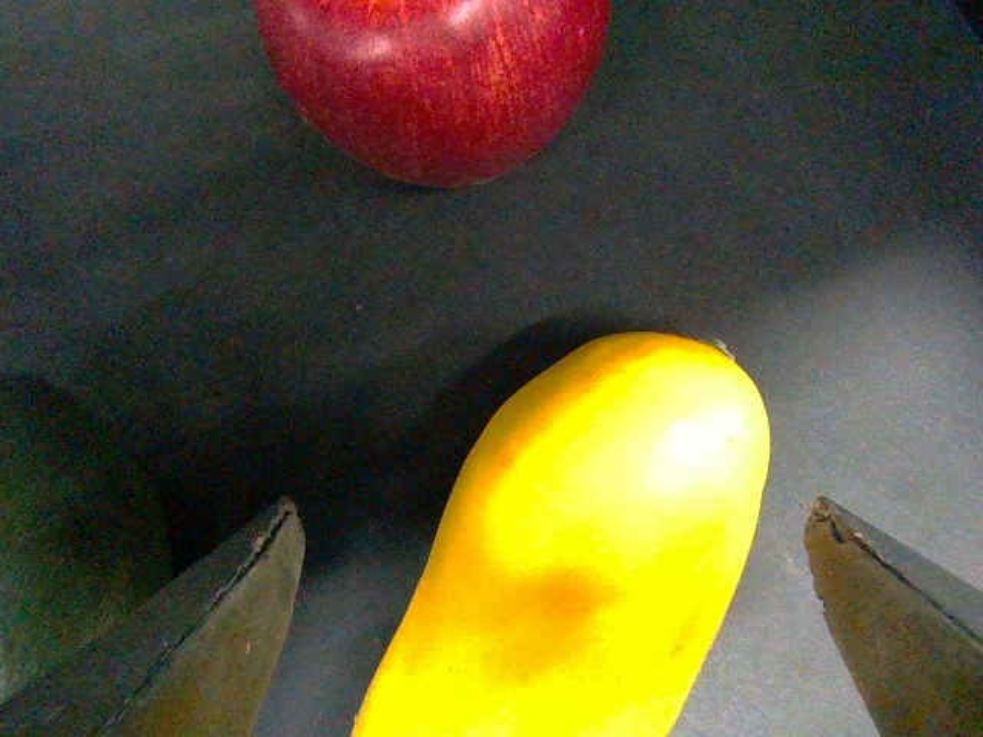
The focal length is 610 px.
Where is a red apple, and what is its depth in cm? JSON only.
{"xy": [433, 77], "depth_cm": 12.3}
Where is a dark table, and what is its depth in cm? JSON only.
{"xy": [860, 185], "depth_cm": 17.4}
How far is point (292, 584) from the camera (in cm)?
9.5
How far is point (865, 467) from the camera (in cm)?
15.9
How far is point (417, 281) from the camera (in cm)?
17.0
